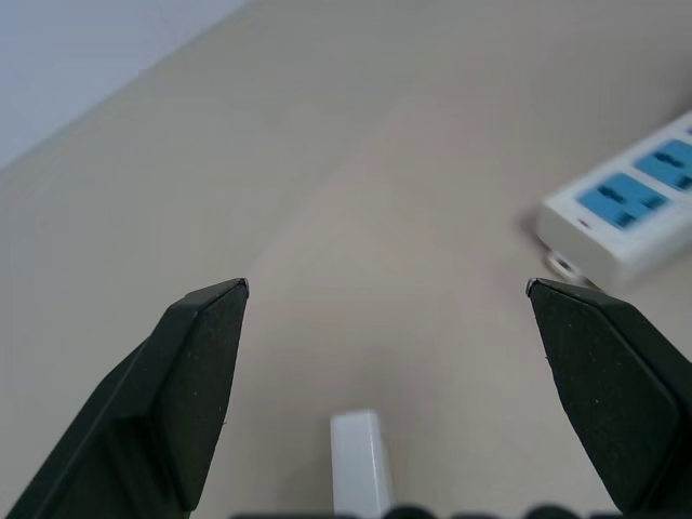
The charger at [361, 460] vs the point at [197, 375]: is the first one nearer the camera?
nope

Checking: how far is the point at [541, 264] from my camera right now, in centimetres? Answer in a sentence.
From the lens, the point at [541, 264] is about 26.6 cm away.

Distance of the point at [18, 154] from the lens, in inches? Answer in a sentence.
In this image, the depth of the point at [18, 154] is roughly 19.9 in.

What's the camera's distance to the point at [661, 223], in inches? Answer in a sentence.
The point at [661, 223] sits 8.9 in from the camera.

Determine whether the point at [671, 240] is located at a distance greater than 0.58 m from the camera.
nope

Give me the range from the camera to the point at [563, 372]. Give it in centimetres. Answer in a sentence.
From where the picture was taken, the point at [563, 372] is about 8.8 cm away.

